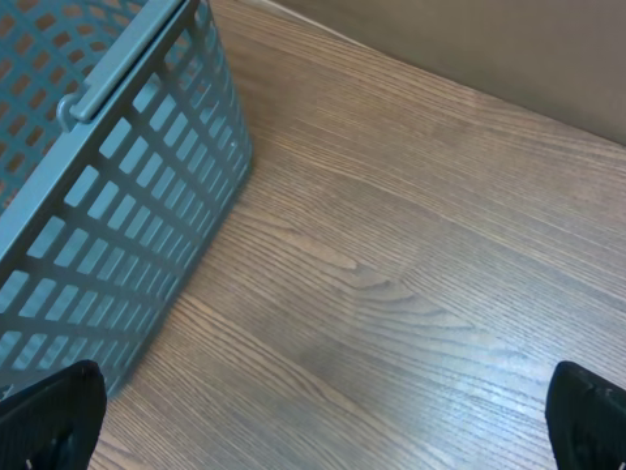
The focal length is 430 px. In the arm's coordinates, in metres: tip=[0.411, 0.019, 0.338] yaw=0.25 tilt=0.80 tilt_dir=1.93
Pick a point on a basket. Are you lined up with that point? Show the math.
Basket: at (58, 196)
Spot straight below the gripper: (353, 386)
Gap right in the picture: about -0.155 m
Gap up in the picture: about 0.097 m
Picture right, in the arm's axes = (cos(yaw), sin(yaw)) = (cos(0.25), sin(0.25)) = (0.969, 0.247)
Picture up, in the arm's axes = (-sin(yaw), cos(yaw)) = (-0.247, 0.969)
Move = gap right * picture right + gap up * picture up = -0.155 * (0.969, 0.247) + 0.097 * (-0.247, 0.969) = (-0.174, 0.056) m
New position = tip + move = (0.411, 0.019) + (-0.174, 0.056) = (0.237, 0.075) m
Length of the move = sqrt((-0.174)^2 + 0.056^2) = 0.183 m
Lined up (within 0.02 m)? 0.183 >= 0.02, so no
